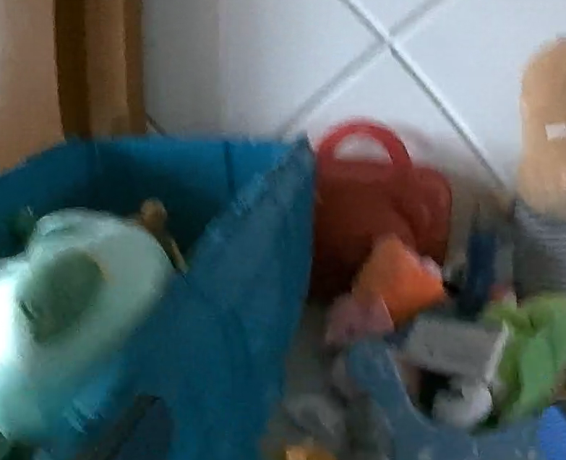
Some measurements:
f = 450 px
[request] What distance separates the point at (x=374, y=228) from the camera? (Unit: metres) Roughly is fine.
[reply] around 0.64 m
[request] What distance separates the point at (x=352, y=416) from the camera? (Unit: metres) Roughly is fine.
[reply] around 0.45 m
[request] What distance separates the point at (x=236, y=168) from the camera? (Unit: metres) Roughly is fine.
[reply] around 0.62 m
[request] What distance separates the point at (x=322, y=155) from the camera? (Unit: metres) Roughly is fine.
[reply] around 0.69 m
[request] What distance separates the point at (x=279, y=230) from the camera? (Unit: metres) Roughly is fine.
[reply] around 0.41 m
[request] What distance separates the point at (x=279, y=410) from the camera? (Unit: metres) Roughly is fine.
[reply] around 0.52 m
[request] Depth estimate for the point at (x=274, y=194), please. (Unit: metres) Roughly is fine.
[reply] around 0.42 m
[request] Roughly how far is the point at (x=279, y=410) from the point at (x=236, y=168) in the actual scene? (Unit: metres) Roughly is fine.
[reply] around 0.33 m
